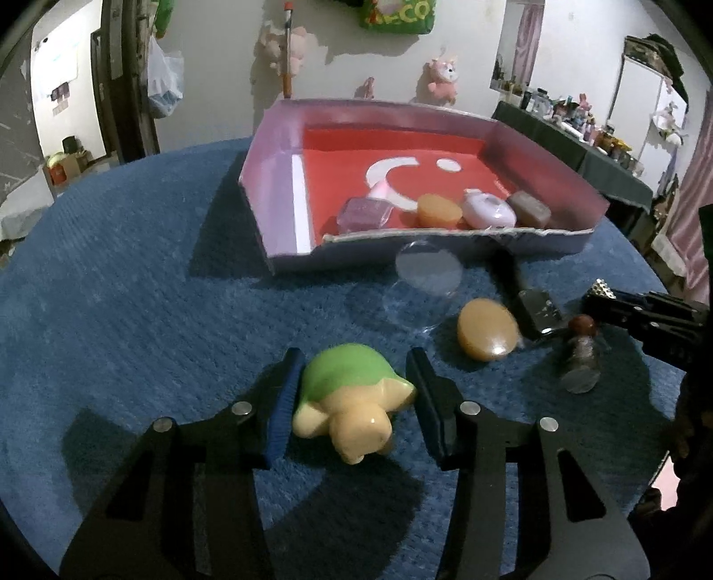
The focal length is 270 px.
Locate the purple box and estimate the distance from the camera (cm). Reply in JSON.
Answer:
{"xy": [286, 147], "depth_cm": 30.2}

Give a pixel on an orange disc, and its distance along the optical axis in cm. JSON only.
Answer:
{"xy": [487, 331], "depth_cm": 13.3}

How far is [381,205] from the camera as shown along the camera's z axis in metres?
0.189

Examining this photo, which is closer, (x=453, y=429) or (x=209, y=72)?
(x=453, y=429)

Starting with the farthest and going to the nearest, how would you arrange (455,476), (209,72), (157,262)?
1. (209,72)
2. (157,262)
3. (455,476)

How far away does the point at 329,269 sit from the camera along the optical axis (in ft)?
0.559

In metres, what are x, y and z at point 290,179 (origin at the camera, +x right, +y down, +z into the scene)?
(-0.064, -0.104, 0.255)

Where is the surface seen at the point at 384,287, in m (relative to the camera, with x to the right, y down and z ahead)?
(0.019, 0.002, 0.169)

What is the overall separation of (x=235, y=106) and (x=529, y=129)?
144.6 centimetres

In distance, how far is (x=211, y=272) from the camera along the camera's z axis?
0.165 m

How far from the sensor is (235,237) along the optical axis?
191mm

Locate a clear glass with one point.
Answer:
(423, 286)

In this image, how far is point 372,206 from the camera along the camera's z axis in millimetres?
188

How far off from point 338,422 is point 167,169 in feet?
1.204

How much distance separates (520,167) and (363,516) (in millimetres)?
396

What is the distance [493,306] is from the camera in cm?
14.5

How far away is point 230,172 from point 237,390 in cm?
24.2

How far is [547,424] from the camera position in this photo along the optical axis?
6.0 centimetres

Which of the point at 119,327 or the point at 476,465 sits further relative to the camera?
the point at 119,327

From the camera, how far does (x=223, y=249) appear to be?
182mm
